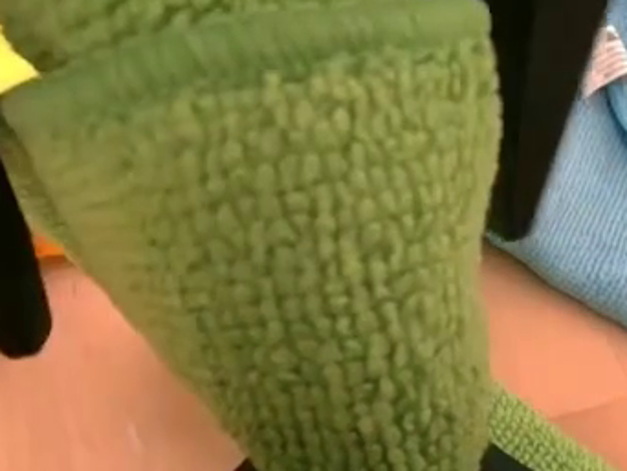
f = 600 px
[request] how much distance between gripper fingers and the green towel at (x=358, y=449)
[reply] 5.0 cm.
